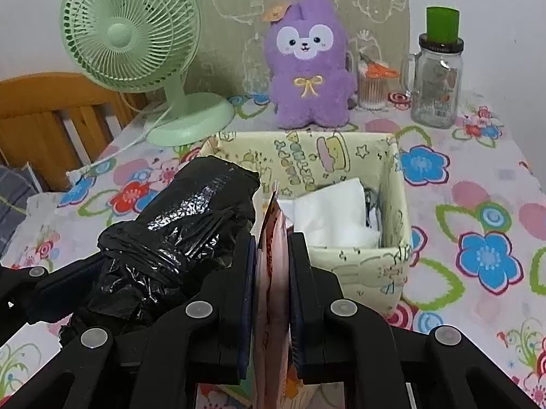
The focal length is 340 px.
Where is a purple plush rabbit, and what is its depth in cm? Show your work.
Position in the image: (305, 46)
Edge pixels: (269, 67), (345, 58)
Size in pixels = √((345 - 269)² + (67 - 58)²) = 77 px
Actual size ≈ 12.4 cm
Depth = focal length × actual size / size in pixels = 340 × 12.4 / 77 = 54.8 cm
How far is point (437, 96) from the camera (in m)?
0.458
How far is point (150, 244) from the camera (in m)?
0.115
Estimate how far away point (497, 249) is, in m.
0.290
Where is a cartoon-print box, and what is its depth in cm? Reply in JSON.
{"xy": [305, 160], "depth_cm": 35.4}
